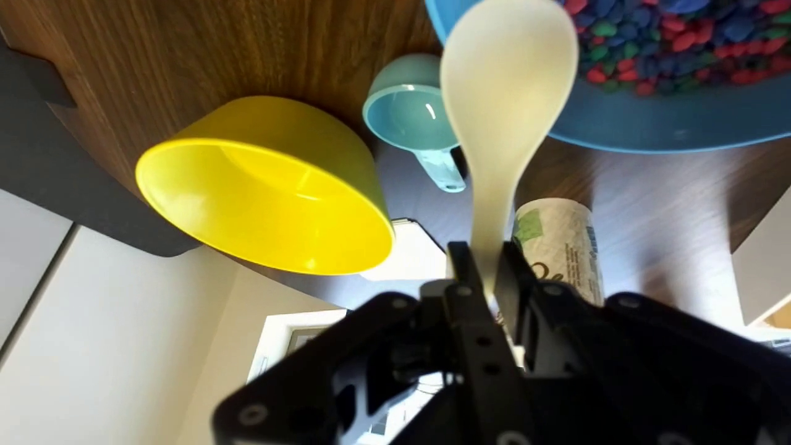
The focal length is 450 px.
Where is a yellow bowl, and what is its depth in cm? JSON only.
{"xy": [266, 207], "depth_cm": 39.1}
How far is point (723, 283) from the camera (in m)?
0.43
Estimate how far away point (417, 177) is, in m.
0.36
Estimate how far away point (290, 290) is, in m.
1.69
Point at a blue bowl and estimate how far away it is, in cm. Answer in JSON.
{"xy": [667, 127], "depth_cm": 18.9}
